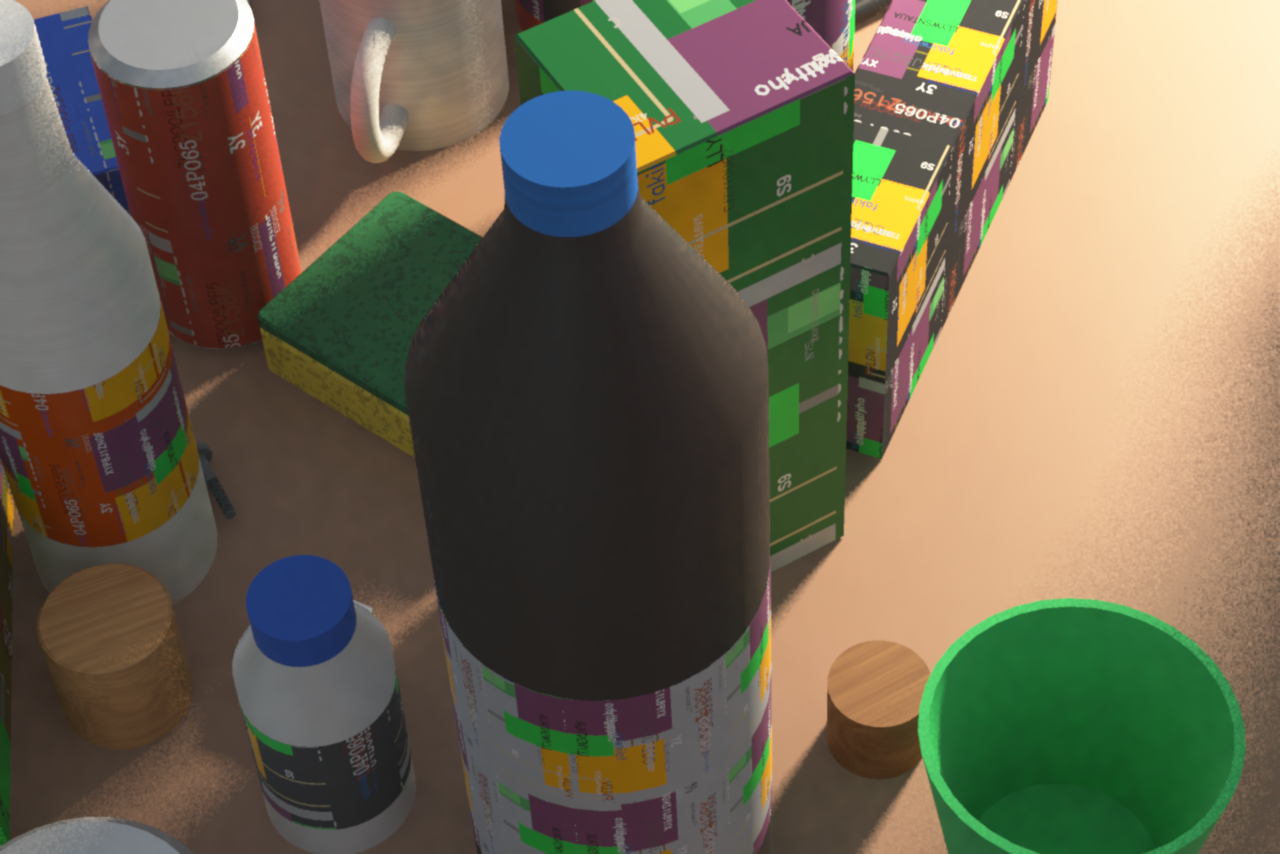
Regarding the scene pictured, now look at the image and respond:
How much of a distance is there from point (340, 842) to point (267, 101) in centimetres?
24.7

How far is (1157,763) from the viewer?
871mm

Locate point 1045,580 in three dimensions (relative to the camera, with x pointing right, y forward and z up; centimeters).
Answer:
(13.1, 95.2, -5.0)

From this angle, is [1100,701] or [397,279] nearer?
[1100,701]

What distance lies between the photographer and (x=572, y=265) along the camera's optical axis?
65.9 centimetres

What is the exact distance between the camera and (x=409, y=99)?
106.6 centimetres

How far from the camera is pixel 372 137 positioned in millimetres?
1033

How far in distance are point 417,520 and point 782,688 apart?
138 millimetres

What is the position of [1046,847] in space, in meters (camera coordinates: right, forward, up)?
(0.122, 0.885, -0.126)

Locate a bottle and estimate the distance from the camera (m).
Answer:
(598, 511), 0.683 m

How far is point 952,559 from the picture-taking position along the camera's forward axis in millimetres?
959

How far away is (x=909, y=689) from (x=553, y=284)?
27.6 centimetres

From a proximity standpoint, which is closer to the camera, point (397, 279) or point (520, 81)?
point (520, 81)

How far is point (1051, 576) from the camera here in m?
0.953

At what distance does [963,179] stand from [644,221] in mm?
333

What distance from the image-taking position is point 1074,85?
1.095 m

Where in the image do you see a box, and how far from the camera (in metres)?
[931, 179], 0.940 metres

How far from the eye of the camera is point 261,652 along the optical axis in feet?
2.753

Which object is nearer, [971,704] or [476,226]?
[971,704]
